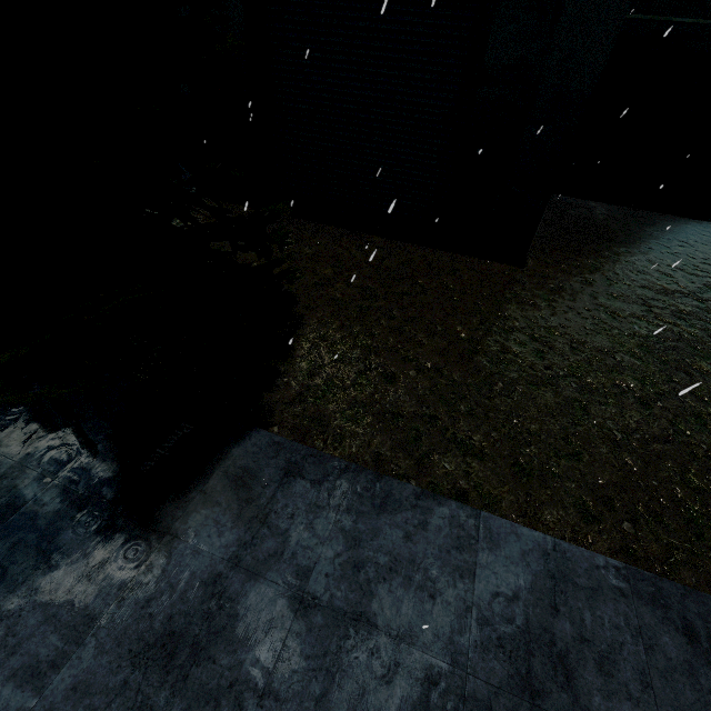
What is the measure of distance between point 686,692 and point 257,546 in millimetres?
3249

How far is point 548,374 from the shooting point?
5262mm

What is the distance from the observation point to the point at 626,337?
6266 millimetres

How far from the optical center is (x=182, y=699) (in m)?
2.23

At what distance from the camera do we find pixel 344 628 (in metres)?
2.59

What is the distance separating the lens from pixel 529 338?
19.6 ft

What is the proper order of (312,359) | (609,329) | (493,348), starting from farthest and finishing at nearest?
(609,329) > (493,348) > (312,359)

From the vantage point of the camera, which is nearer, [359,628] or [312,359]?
[359,628]

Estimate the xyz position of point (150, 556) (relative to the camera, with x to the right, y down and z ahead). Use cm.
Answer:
(-163, 160, 283)

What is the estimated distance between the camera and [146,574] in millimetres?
2732

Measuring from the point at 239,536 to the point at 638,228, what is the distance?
14.2 metres

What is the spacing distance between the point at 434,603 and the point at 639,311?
7.16 meters

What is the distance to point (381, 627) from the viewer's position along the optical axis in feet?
8.56

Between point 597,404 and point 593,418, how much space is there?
31 centimetres

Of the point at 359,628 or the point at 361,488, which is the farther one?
the point at 361,488

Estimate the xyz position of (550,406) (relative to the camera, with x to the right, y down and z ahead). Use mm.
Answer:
(2612, 677, 4762)

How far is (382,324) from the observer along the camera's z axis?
5.89 m

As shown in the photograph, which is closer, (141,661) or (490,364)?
(141,661)

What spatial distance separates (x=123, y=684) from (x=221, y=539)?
3.19 ft

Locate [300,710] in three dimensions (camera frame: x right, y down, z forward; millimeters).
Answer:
(-347, 2239, 2242)

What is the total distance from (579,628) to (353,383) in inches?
125

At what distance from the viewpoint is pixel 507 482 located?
3801mm

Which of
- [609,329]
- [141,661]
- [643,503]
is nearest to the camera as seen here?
[141,661]
